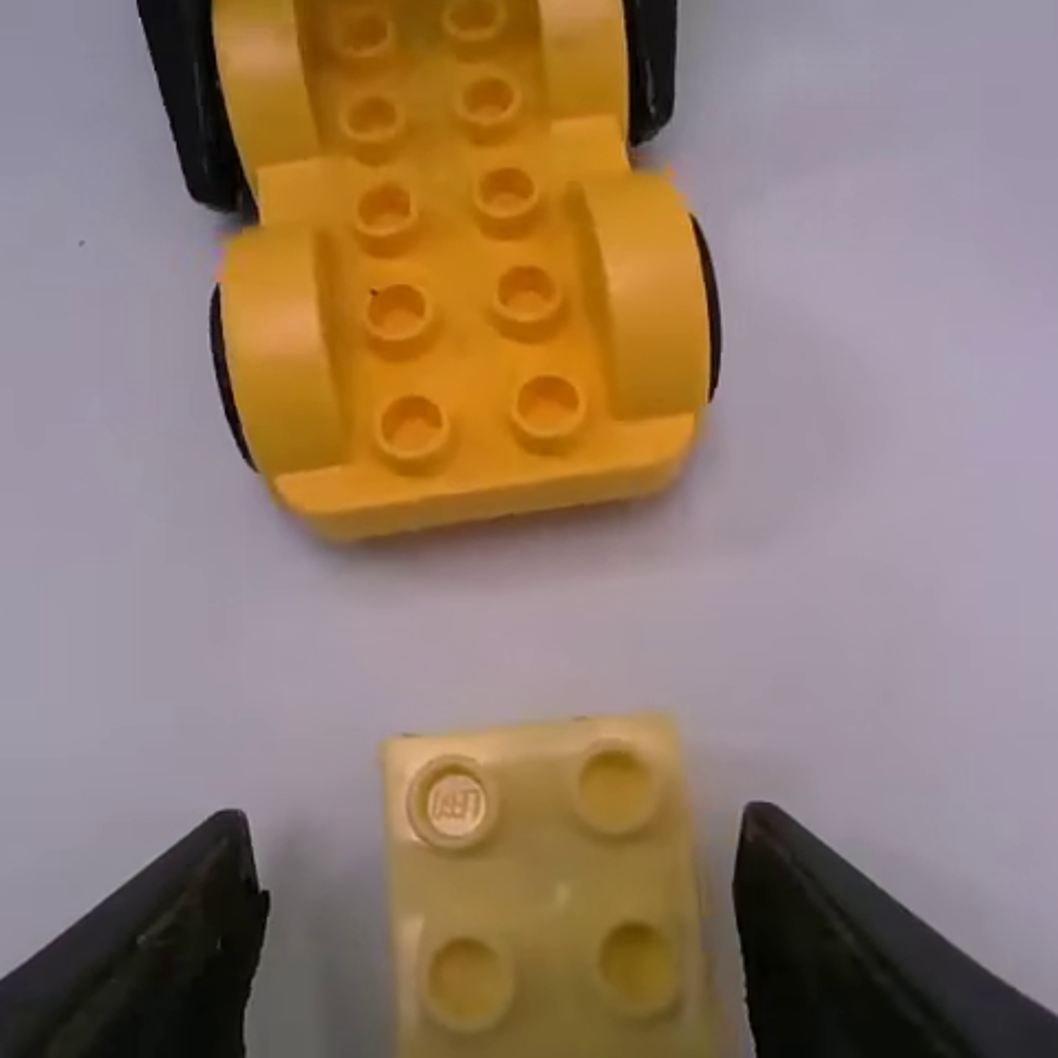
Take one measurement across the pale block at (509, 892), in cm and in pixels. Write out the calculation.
Actual span ≈ 3.2 cm
Edge pixels: (390, 898), (703, 883)
Span in the image = √((703 - 390)² + (898 - 883)²) = 313 px
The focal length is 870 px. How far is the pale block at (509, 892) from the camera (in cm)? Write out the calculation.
Distance from the camera = focal length · actual span / span in the image = 870 · 3.2 / 313 = 8.9 cm
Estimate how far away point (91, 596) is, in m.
0.12
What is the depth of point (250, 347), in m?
0.10
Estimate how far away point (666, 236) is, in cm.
10.3
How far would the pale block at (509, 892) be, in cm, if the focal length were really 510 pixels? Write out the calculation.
Distance from the camera = focal length · actual span / span in the image = 510 · 3.2 / 313 = 5.2 cm
